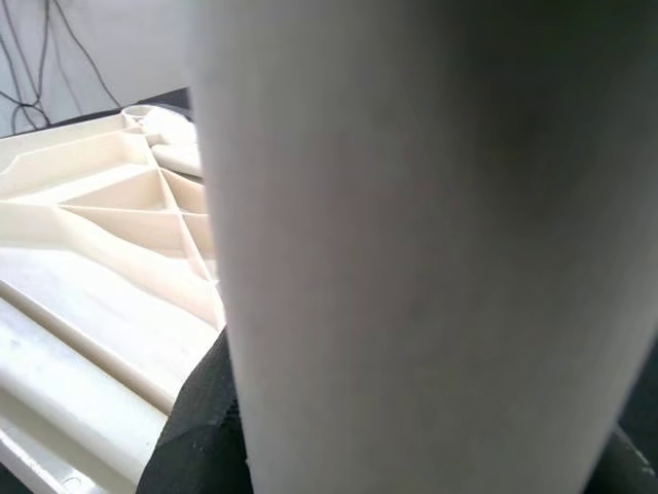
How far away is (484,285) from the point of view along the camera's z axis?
0.05m

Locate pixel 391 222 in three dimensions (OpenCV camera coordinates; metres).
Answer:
(0.007, -0.002, 0.047)

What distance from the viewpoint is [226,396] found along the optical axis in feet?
0.22

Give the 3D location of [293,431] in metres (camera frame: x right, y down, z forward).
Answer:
(-0.005, 0.028, 0.062)

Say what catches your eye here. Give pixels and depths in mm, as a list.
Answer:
- leg [411, 248]: 48 mm

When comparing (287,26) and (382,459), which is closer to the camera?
(287,26)

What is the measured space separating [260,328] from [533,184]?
4.0 centimetres

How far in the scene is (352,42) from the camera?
4.2 cm

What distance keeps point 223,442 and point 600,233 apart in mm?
59

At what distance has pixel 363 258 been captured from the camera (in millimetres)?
49

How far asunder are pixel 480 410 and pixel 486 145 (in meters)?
0.04

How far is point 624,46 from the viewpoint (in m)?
0.04

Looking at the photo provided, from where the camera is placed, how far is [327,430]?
0.198 feet

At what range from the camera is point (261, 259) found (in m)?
0.05

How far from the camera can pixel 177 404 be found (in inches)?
2.69

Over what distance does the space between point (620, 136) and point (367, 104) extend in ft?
0.09
